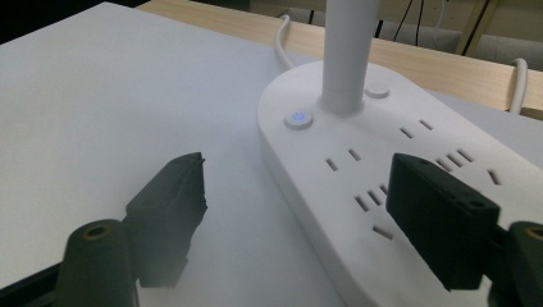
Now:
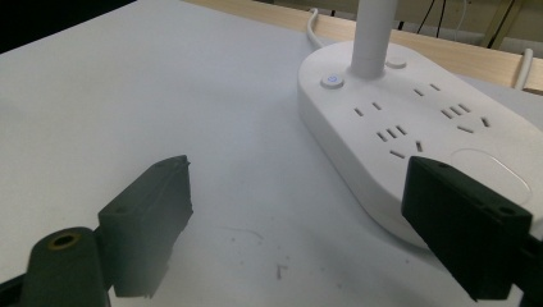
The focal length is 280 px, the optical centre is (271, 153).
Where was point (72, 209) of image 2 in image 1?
out of view
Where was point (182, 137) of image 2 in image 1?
[117, 191]
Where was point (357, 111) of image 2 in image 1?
[330, 164]
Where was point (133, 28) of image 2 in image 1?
[78, 44]
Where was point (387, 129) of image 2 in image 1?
[368, 192]
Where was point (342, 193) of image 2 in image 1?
[314, 273]
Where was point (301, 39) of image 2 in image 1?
[268, 53]
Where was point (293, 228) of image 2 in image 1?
out of view
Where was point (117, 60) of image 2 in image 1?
[52, 85]
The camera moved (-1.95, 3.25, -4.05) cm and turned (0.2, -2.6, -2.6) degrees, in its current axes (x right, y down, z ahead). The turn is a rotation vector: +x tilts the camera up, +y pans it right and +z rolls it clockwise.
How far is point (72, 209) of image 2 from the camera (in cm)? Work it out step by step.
In image 1: out of view, so can't triangulate
Depth by eye ≈ 17.9 cm
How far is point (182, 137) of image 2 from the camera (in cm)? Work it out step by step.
In image 1: (117, 191)
Lens distortion: small
Without the rotation = (117, 191) rotated by (-0.2, 2.6, 2.6) degrees = (132, 185)
Shift in x = 132 − 182 = -50 px
Pixels from centre = 132 − 271 = -139 px
Depth = (focal length × move right − pixels from centre × move ahead) ÷ shift = (280 × (-1.95) − (-139) × (-4.05)) ÷ (-50) = (-546 − 562.95) ÷ (-50) = -1108.95 ÷ (-50) = 22.2 cm
